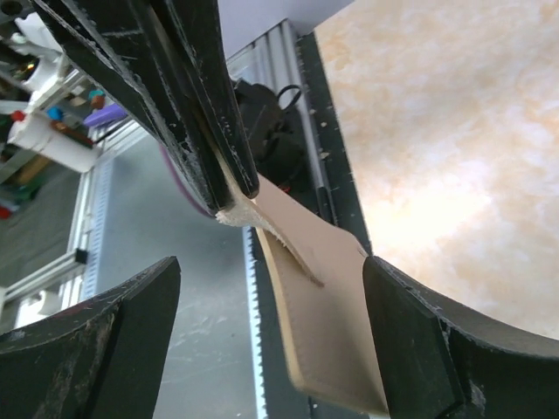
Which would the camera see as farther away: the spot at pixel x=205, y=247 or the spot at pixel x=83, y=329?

The spot at pixel x=205, y=247.

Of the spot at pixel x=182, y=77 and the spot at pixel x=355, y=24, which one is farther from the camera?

The spot at pixel x=355, y=24.

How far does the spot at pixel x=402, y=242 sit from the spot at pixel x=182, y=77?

0.341m.

